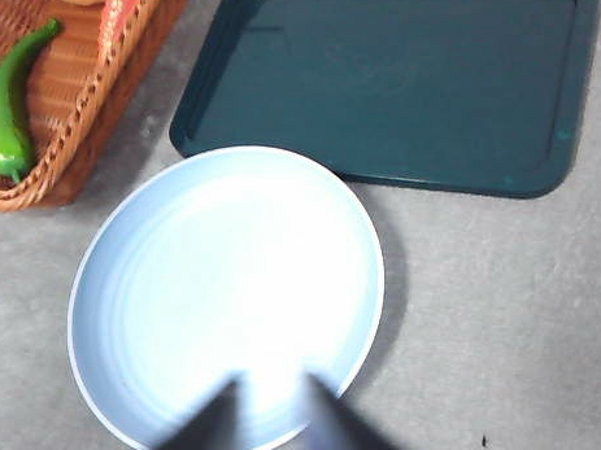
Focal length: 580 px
For this image, determine the depth of the long glossy green pepper. Tell me briefly. -> Depth: 43.0 cm.
How far off are the gripper fingertips from the plate at (235, 267)? Tell me briefly. -> 25.7 cm from the fingertips.
How far must the arm move sideways so the gripper is aligned with the long glossy green pepper? Tell me briefly. -> Probably 19.4 cm left.
Wrist camera view: which way, up or down, to aim the gripper at the long glossy green pepper? Tell me briefly. -> Up.
